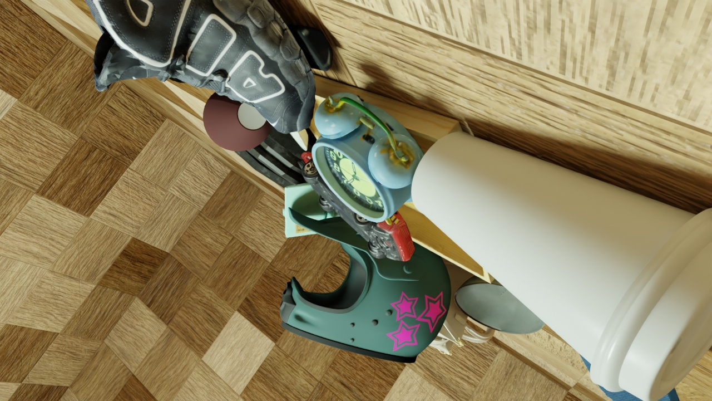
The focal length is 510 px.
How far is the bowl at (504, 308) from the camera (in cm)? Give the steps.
Edges: (468, 279), (534, 332)
True span ≈ 14.1 cm
Span in the image = √((534 − 468)² + (332 − 279)²) = 85 px
Depth = focal length × true span ÷ span in the image = 510 × 14.1 ÷ 85 = 84.6 cm
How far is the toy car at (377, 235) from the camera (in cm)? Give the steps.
Edges: (301, 154), (410, 258)
True span ≈ 18.9 cm
Span in the image = √((410 − 301)² + (258 − 154)²) = 151 px
Depth = focal length × true span ÷ span in the image = 510 × 18.9 ÷ 151 = 63.8 cm
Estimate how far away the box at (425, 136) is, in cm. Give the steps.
Edges: (342, 83), (488, 281)
True span ≈ 29.1 cm
Span in the image = √((488 − 342)² + (281 − 83)²) = 246 px
Depth = focal length × true span ÷ span in the image = 510 × 29.1 ÷ 246 = 60.3 cm
